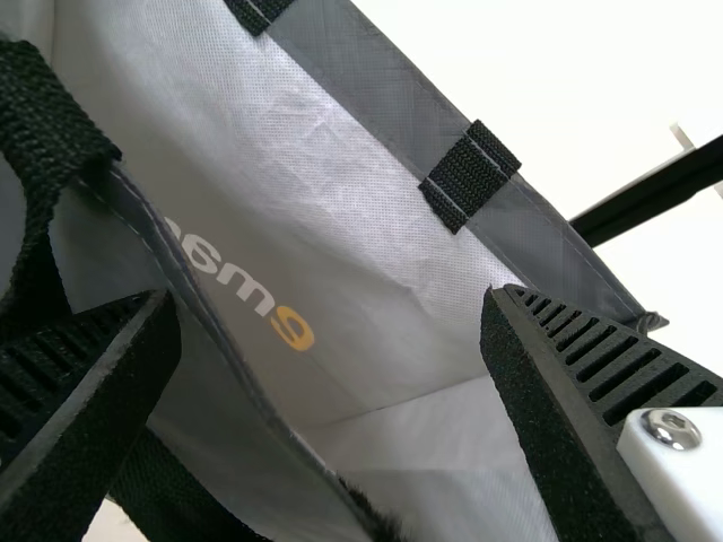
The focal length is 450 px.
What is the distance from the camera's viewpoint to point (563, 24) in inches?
17.54

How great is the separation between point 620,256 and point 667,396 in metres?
0.491

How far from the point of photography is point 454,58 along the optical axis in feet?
1.798

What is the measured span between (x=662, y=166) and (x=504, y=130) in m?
0.175

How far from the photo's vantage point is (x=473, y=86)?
545 mm

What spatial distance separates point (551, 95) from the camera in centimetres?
48.1

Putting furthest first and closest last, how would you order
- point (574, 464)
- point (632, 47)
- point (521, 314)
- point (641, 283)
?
point (641, 283) > point (632, 47) > point (521, 314) > point (574, 464)

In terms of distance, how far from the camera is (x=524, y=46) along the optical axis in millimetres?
481

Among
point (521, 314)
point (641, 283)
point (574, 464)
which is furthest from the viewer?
point (641, 283)

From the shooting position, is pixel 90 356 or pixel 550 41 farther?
pixel 550 41

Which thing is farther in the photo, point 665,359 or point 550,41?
point 550,41

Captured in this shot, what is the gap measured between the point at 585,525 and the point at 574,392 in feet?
0.066

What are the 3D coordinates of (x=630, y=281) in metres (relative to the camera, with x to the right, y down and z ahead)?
(0.305, 0.013, 0.500)

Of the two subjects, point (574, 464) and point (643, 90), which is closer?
point (574, 464)

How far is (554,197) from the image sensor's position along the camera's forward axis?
1.723ft

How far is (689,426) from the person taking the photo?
6.1 centimetres

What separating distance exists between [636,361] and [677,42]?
444 mm

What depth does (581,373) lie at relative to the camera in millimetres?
80

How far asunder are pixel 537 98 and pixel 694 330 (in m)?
0.305

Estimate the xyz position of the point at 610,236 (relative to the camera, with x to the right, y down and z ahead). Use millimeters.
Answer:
(277, -38, 491)

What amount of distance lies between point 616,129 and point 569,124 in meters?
0.048

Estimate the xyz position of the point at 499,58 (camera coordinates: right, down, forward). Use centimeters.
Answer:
(15.8, -24.4, 50.7)

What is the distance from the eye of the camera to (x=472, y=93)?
0.550m
